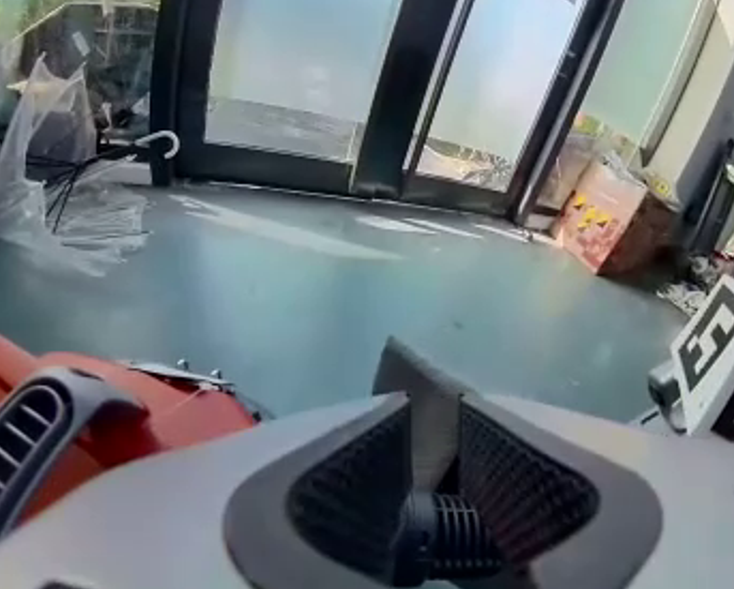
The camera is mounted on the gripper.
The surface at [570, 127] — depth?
1250mm

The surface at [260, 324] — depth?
721mm

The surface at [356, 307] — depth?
835mm

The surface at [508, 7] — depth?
864mm

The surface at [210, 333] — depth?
673mm

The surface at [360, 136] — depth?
1156mm

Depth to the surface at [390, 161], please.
1238mm

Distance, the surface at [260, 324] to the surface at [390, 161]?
855mm

